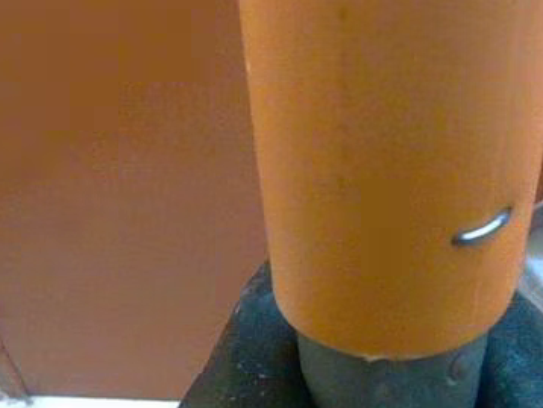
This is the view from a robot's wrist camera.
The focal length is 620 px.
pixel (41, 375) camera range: 987 mm
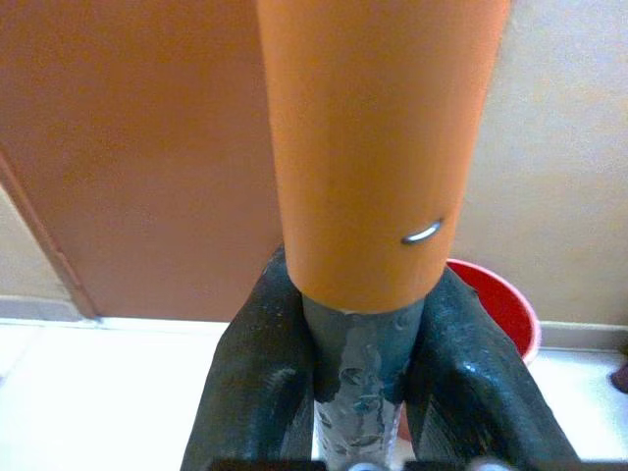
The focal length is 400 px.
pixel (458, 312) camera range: 65 mm
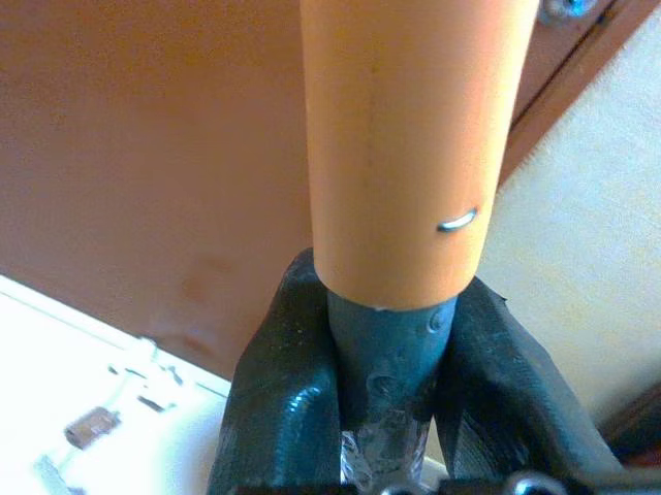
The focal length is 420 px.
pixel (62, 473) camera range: 683 mm
